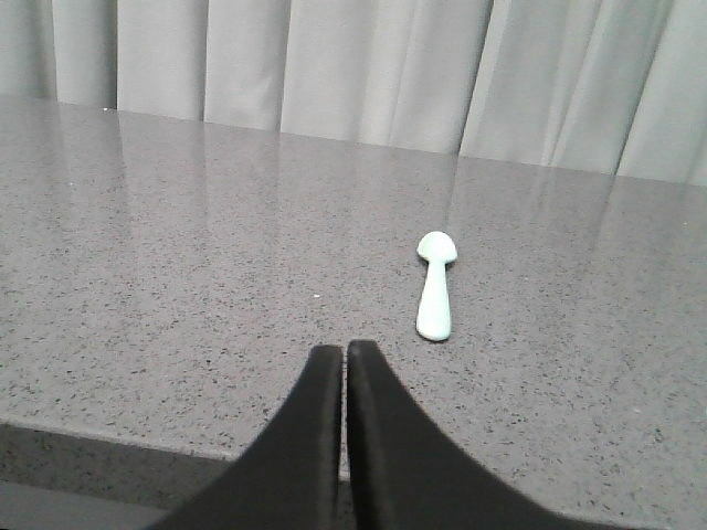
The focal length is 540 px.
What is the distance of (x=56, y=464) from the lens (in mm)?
259

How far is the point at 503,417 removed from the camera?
0.943 feet

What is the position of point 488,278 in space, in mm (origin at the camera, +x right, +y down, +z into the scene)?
(120, 30, 439)

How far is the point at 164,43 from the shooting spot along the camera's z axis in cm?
81.5

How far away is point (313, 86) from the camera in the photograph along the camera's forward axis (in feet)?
2.67

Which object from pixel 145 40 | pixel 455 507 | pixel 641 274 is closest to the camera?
pixel 455 507

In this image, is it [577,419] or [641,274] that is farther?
[641,274]

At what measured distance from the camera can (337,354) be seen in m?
0.11

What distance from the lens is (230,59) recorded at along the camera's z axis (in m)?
0.81

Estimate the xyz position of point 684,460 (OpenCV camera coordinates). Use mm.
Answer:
(170, 108, 272)

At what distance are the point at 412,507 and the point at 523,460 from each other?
22.6cm

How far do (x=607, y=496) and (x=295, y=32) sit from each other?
2.286 feet

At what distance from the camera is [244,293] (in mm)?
379

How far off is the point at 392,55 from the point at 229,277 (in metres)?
0.51

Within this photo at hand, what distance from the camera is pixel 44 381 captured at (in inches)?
10.98

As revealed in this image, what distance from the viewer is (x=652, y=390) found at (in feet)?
1.06

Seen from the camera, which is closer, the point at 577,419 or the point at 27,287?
the point at 577,419

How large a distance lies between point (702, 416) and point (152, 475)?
0.949 feet

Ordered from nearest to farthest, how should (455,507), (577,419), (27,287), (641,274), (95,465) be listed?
(455,507), (95,465), (577,419), (27,287), (641,274)

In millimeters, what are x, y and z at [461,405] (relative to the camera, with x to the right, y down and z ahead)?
(65, 87, 293)

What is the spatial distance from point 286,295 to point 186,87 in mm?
567

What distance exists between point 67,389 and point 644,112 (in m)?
0.79

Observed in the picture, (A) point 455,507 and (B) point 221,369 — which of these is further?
(B) point 221,369
